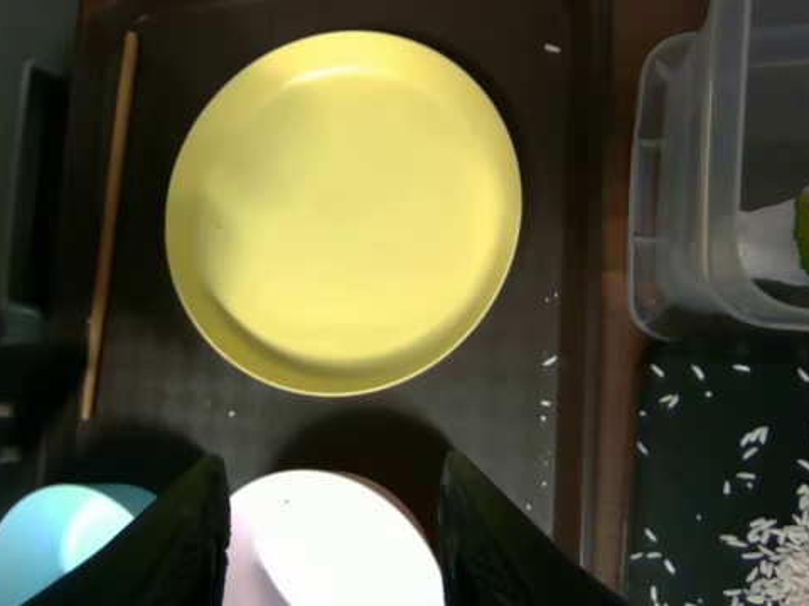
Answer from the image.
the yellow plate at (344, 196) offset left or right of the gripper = right 8 millimeters
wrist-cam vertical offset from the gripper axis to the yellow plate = up 1 millimeter
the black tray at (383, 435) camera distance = 277 millimeters
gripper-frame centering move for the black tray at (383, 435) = right 28 millimeters and down 106 millimeters
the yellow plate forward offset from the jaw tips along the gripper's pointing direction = 216 millimeters
